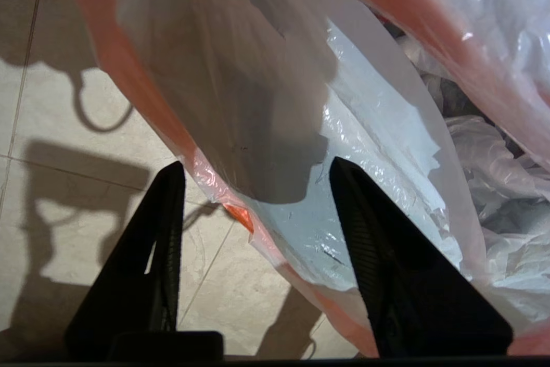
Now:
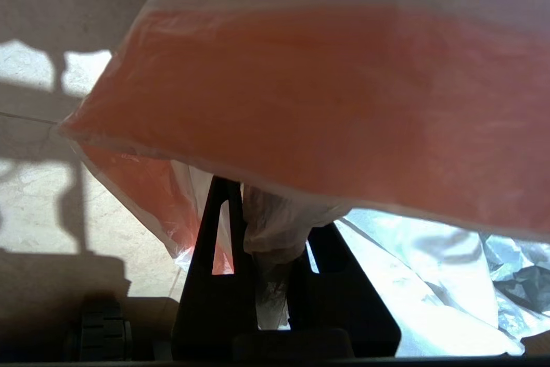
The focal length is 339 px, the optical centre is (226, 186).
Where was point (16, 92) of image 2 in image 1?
[92, 160]
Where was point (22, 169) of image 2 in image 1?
[81, 215]
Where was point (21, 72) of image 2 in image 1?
[98, 147]
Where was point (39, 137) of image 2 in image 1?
[100, 192]
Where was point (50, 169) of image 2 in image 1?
[102, 216]
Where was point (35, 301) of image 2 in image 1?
[62, 327]
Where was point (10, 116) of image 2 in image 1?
[83, 177]
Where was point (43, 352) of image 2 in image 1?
out of view
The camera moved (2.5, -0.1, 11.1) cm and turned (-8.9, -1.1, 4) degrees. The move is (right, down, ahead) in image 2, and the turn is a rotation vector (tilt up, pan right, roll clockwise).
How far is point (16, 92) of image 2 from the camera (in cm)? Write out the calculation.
Same point in image 1: (92, 160)
Lens distortion: small
With the camera's turn undone = (92, 160) rotated by (8.9, 1.1, -4) degrees = (93, 116)
Disparity in x = 93 - 16 = 77 px
Pixels from centre = 93 - 226 = -133 px
Depth = (focal length * move right - pixels from centre * move ahead) / disparity = (339 * 2.5 - (-133) * 11.1) / 77 = (847.5 - (-1476.3)) / 77 = 2323.8 / 77 = 30.2 cm
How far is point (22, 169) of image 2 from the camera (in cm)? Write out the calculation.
Same point in image 1: (81, 215)
Lens distortion: small
With the camera's turn undone = (81, 215) rotated by (8.9, 1.1, -4) degrees = (90, 172)
Disparity in x = 90 - 22 = 68 px
Pixels from centre = 90 - 226 = -136 px
Depth = (focal length * move right - pixels from centre * move ahead) / disparity = (339 * 2.5 - (-136) * 11.1) / 68 = (847.5 - (-1509.6)) / 68 = 2357.1 / 68 = 34.7 cm
